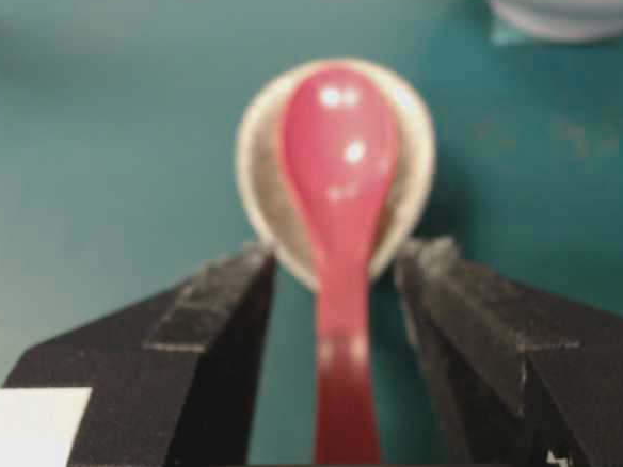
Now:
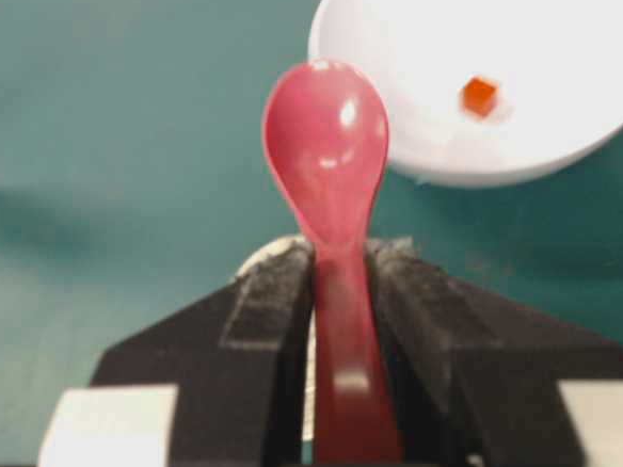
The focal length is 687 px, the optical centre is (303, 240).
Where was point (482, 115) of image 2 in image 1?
out of view
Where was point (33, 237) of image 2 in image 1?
[9, 67]
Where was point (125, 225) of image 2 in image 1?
[124, 63]
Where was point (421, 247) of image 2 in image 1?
[498, 110]
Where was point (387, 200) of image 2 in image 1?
[456, 58]
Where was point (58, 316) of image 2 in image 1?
[23, 151]
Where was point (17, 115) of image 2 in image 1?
out of view
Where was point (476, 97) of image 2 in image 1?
out of view
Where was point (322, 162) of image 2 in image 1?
moved
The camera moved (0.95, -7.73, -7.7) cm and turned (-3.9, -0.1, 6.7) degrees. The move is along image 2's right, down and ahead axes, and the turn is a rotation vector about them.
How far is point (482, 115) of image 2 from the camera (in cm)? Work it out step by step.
Same point in image 1: out of view, so can't triangulate
Depth by eye ≈ 33.9 cm
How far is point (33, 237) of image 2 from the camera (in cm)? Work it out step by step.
Same point in image 1: (9, 67)
Lens distortion: small
With the camera's turn undone = (9, 67) rotated by (3.9, 0.1, -6.7) degrees = (-16, 53)
Shift in y = 53 − 237 = -184 px
Pixels from centre = 53 − 240 = -187 px
Depth = (focal length × move down − pixels from centre × move ahead) / shift = (687 × (-7.73) − (-187) × (-7.7)) / (-184) = (-5310.51 − 1439.9) / (-184) = -6750.41 / (-184) = 36.7 cm
